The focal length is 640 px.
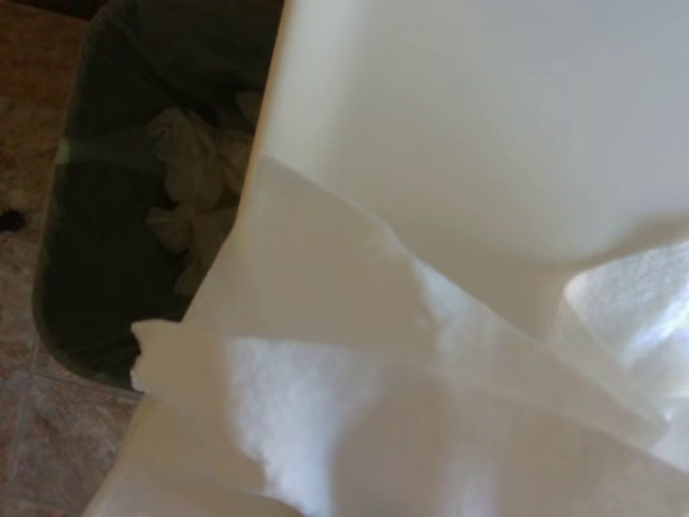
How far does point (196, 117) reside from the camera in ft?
2.505

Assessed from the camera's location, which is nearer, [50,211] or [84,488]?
[50,211]

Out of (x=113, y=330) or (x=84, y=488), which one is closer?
(x=113, y=330)

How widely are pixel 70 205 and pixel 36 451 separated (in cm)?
59.0

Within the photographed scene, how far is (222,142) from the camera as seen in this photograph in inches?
30.87

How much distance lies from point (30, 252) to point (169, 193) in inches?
14.51

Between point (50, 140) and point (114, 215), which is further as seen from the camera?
point (50, 140)

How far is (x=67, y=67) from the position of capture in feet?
3.261

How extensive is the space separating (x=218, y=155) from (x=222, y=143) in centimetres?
1.6

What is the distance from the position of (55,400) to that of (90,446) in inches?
3.62

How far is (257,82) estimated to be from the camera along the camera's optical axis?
2.539 feet

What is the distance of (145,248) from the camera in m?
0.803

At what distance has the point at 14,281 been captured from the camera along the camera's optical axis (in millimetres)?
1017

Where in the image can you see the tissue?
(376, 409)

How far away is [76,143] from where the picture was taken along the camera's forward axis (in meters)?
0.614

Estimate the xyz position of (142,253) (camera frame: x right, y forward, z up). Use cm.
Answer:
(-25.8, 79.3, 1.1)

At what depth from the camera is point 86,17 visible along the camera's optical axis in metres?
0.984

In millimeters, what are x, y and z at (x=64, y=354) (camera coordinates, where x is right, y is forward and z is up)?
(-276, 620, -88)

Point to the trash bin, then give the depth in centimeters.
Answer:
[107, 215], 69.1 centimeters
